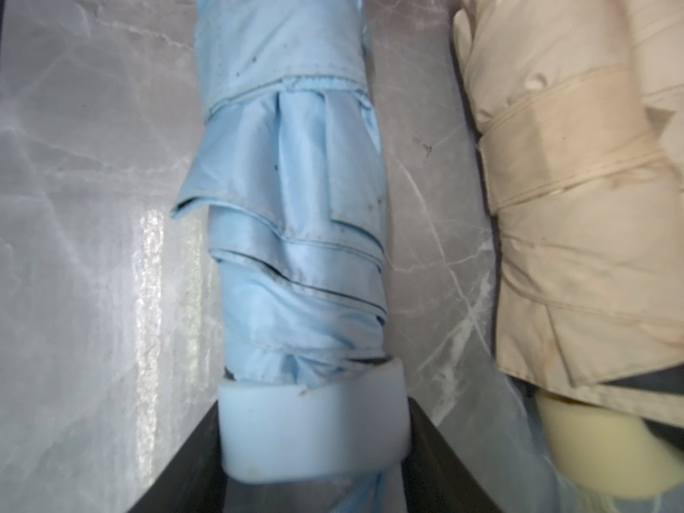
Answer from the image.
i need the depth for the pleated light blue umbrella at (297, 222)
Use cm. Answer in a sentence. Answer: In this image, the depth of the pleated light blue umbrella at (297, 222) is roughly 7.4 cm.
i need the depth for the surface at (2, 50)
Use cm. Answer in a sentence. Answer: In this image, the depth of the surface at (2, 50) is roughly 9.3 cm.
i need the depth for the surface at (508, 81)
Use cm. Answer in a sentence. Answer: In this image, the depth of the surface at (508, 81) is roughly 10.8 cm.
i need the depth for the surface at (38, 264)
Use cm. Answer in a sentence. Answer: In this image, the depth of the surface at (38, 264) is roughly 8.8 cm.
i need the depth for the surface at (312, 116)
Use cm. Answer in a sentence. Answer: In this image, the depth of the surface at (312, 116) is roughly 7.8 cm.
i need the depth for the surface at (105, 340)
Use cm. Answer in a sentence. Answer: In this image, the depth of the surface at (105, 340) is roughly 9.0 cm.
